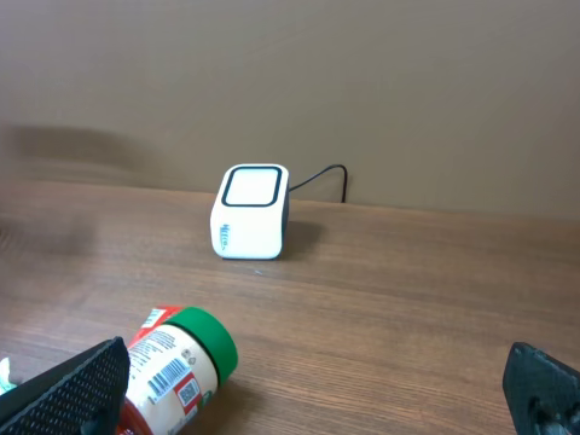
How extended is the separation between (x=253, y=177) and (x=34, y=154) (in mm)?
550

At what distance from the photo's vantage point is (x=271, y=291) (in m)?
0.437

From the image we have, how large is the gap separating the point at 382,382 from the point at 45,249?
48.9 cm

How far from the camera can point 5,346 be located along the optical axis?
1.266 ft

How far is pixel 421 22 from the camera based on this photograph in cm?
50.2

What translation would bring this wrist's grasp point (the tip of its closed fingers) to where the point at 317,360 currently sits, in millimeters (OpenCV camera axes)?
(18, 90, 246)

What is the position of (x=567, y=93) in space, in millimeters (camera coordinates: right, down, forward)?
(363, -162, 484)

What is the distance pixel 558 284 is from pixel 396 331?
20.6 centimetres

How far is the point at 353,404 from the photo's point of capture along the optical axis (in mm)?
298

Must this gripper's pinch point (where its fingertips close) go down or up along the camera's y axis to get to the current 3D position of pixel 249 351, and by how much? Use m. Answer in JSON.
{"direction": "down", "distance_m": 0.086}

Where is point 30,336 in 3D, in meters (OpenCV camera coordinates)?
(-0.251, 0.116, 0.396)

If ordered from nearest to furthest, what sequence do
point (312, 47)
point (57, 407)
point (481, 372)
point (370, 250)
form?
point (57, 407), point (481, 372), point (370, 250), point (312, 47)

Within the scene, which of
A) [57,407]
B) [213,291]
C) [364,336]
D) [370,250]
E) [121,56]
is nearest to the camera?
[57,407]

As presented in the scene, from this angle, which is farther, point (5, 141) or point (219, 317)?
point (5, 141)

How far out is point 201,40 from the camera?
0.607 m

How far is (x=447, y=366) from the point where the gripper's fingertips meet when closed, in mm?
278

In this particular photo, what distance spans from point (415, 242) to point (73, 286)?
16.72 inches

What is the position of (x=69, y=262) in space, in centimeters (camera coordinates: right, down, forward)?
(-28.3, 5.8, 52.2)

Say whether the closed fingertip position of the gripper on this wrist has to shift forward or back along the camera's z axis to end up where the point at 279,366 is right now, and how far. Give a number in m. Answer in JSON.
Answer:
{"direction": "forward", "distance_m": 0.243}

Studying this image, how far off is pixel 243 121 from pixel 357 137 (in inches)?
7.39

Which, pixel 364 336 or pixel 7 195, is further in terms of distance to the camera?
pixel 7 195

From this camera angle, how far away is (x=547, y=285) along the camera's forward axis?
415 mm

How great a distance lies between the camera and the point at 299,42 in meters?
0.563

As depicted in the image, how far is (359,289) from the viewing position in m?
0.429

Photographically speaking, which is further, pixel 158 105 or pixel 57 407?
pixel 158 105

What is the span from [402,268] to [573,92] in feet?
1.064

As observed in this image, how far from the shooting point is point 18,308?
1.440ft
